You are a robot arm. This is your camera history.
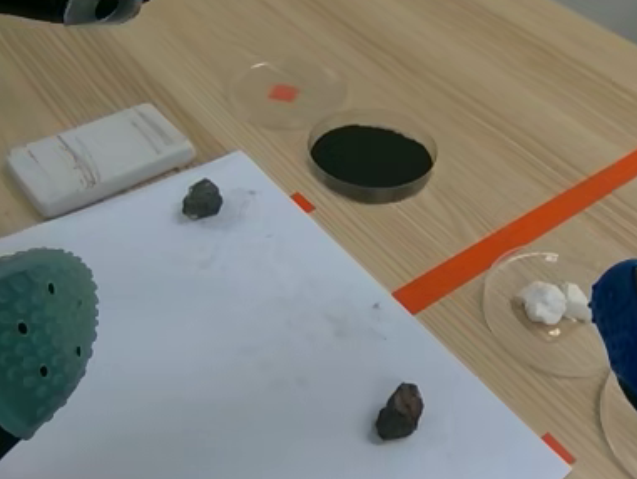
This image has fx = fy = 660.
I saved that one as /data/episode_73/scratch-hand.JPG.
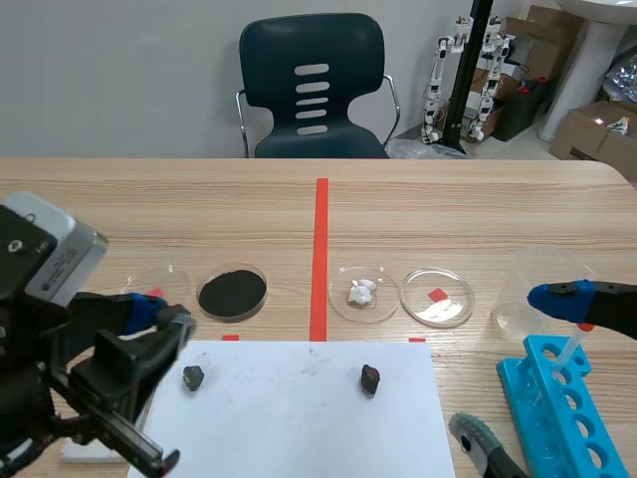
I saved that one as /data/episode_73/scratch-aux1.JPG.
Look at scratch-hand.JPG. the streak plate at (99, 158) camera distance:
0.420 meters.
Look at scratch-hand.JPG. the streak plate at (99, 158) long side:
0.104 meters.
